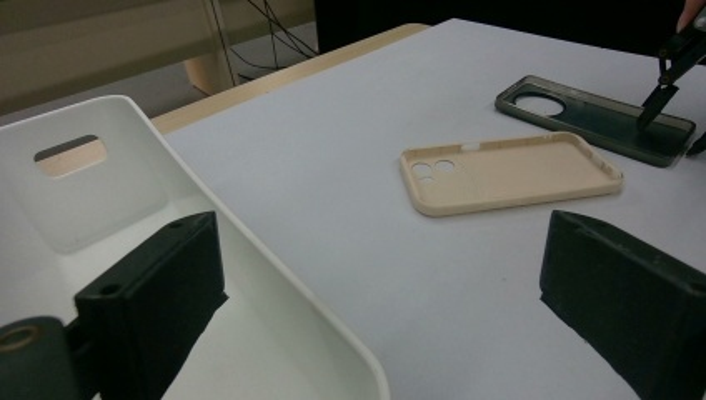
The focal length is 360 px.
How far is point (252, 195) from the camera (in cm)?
30.7
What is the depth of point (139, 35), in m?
1.419
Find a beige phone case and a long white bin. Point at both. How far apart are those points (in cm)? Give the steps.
Beige phone case: at (487, 175), depth ≈ 31.0 cm
Long white bin: at (275, 350), depth ≈ 20.2 cm
Offset across the image ≈ 19.1 cm
Depth offset = 31.0 − 20.2 = 10.8 cm
Straight-line distance = √(offset across the image² + depth offset²) = √(19.1² + 10.8²) = 21.9 cm
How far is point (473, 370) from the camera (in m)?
0.189
